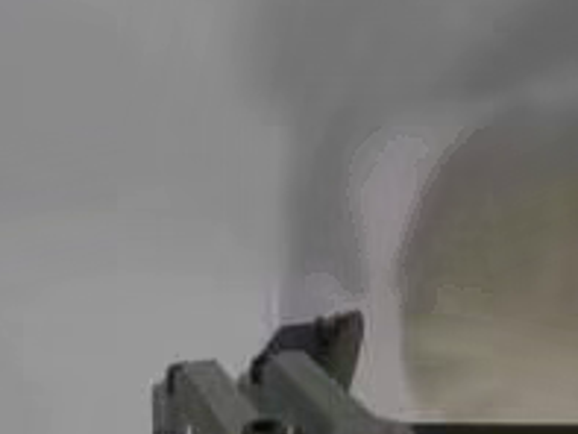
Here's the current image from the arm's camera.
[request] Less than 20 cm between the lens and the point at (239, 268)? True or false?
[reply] false
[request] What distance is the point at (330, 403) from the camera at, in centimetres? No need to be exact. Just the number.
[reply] 17
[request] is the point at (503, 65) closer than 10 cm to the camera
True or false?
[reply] false
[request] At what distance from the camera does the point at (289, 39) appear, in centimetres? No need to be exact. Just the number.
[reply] 26
